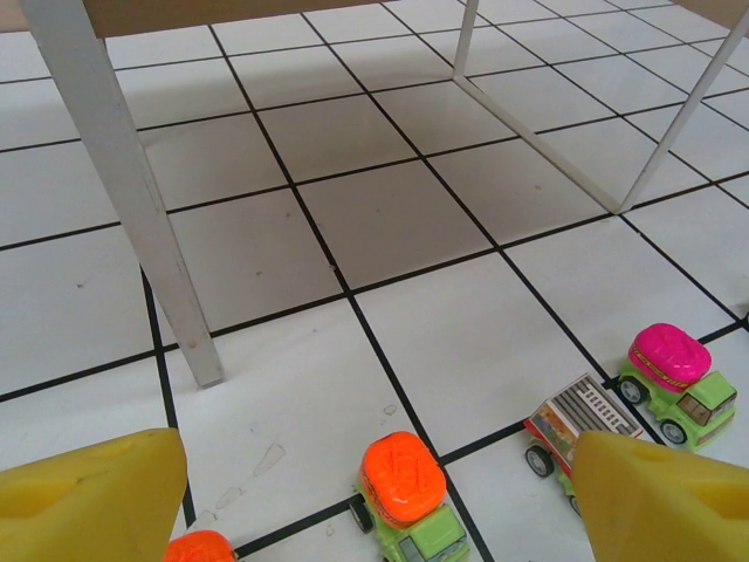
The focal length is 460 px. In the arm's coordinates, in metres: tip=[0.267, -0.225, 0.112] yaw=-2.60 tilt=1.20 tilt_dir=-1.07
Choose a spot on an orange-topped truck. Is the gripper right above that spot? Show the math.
Orange-topped truck: at (399, 468)
Where the gripper would land: below the image
Offset right in the image: about 0.014 m
Offset up in the image: about 0.022 m
Image right, in the arm's axes = (cos(yaw), sin(yaw)) = (cos(-2.60), sin(-2.60)) = (-0.857, -0.516)
Image up, in the arm's axes = (-sin(yaw), cos(yaw)) = (0.516, -0.857)
Move = offset right * image right + offset up * image up = 0.014 * (-0.857, -0.516) + 0.022 * (0.516, -0.857) = (-0.001, -0.026) m
New position = tip + move = (0.267, -0.225) + (-0.001, -0.026) = (0.266, -0.251) m
Length of the move = sqrt((-0.001)^2 + (-0.026)^2) = 0.026 m
Lined up (within 0.02 m)? 0.026 >= 0.02, so no
